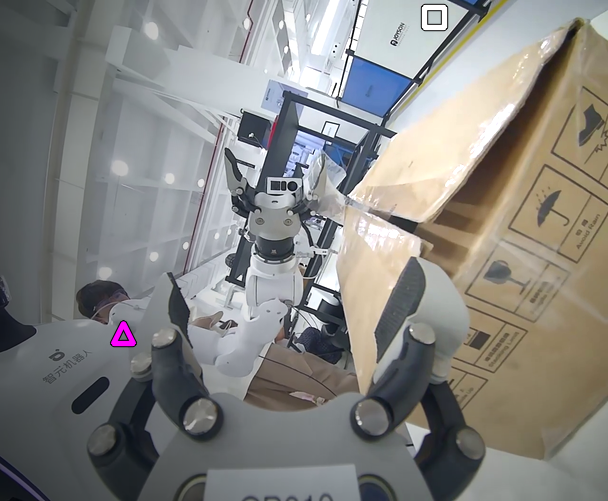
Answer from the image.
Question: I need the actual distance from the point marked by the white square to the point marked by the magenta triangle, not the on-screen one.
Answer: 138.4 inches

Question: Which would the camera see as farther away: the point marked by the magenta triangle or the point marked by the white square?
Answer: the point marked by the white square

